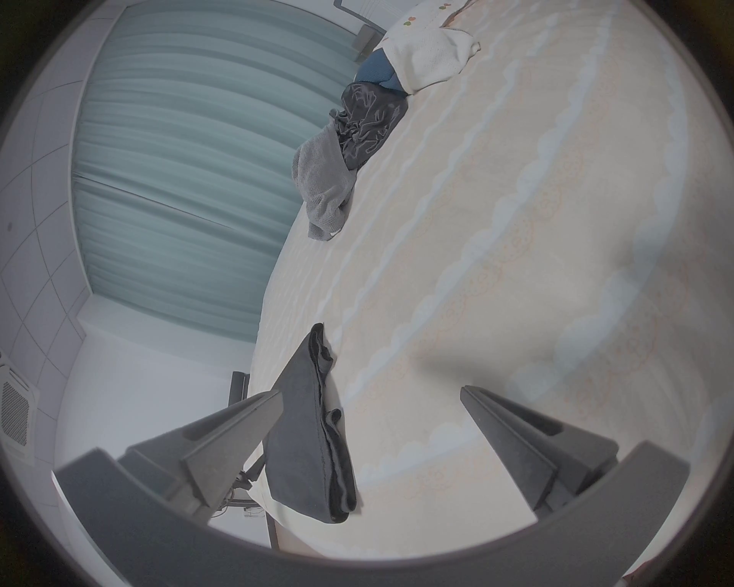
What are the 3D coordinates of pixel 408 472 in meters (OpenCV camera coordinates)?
(0.028, 0.118, 0.102)

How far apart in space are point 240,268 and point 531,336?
81.16 inches

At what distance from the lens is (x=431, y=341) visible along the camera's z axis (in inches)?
4.93

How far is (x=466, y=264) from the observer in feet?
0.385

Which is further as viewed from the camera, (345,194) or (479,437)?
(345,194)

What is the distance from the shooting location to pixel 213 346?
6.913 feet

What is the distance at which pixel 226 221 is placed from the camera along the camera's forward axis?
4.418 ft

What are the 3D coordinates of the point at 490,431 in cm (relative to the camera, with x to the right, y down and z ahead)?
(5.0, 5.6, 6.2)

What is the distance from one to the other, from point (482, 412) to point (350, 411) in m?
0.138

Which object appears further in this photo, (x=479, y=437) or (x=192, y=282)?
(x=192, y=282)

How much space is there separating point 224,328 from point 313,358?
8.620 ft

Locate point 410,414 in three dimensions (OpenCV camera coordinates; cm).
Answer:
(2.9, 8.1, 11.9)

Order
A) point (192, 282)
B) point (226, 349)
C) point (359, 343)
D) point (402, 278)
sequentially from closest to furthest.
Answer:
point (402, 278), point (359, 343), point (192, 282), point (226, 349)

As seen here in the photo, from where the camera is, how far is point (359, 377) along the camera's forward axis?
17.9 centimetres

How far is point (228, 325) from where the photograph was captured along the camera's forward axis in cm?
215.2

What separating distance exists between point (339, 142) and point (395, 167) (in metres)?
0.200

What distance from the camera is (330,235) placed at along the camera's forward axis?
1.162 feet

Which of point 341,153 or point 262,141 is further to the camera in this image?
point 262,141

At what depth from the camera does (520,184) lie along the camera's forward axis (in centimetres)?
9.3

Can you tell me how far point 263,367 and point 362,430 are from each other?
65.4 centimetres

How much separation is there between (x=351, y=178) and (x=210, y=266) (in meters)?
1.892

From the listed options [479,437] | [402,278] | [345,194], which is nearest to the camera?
[479,437]

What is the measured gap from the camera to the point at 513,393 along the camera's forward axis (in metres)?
0.074
